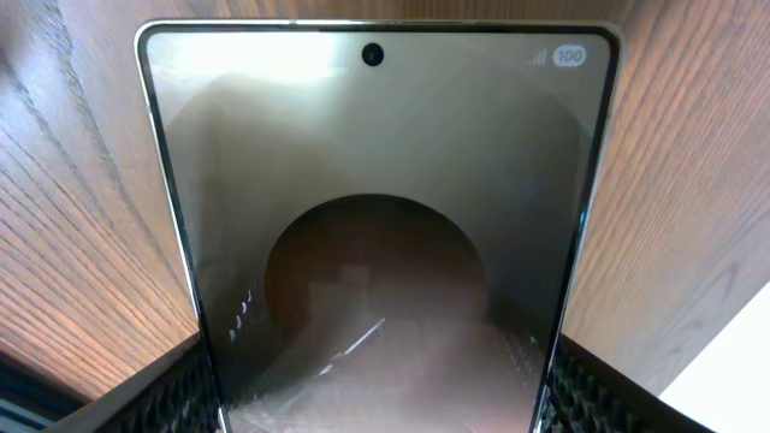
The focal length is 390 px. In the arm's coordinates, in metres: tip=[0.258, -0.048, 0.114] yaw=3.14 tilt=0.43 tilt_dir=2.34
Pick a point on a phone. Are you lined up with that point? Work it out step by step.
Phone: pixel (380, 146)
Where the gripper would land: (384, 355)
Gap right in the picture ≈ 0.004 m
Gap up in the picture ≈ 0.050 m
Picture right, in the arm's axes = (cos(yaw), sin(yaw)) = (cos(3.14), sin(3.14)) = (-1.000, 0.002)
Picture up, in the arm's axes = (-sin(yaw), cos(yaw)) = (-0.002, -1.000)
Move = gap right × picture right + gap up × picture up = 0.004 × (-1.000, 0.002) + 0.050 × (-0.002, -1.000) = (-0.004, -0.050) m
Target = tip + move = (0.258, -0.048) + (-0.004, -0.050) = (0.254, -0.098) m
Length of the move = √((-0.004)² + (-0.050)²) = 0.050 m
Lined up (within 0.02 m)? 0.050 ≥ 0.02, so no
